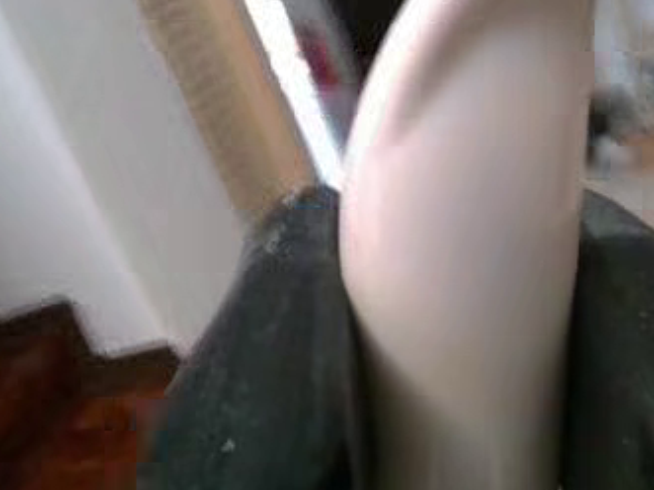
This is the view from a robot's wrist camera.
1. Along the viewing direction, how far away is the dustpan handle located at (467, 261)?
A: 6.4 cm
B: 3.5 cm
A
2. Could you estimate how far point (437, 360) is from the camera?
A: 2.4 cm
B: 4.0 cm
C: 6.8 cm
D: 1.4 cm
C
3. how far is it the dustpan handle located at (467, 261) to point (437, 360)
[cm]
1.0 cm
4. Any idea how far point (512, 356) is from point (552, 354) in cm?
0.4 cm
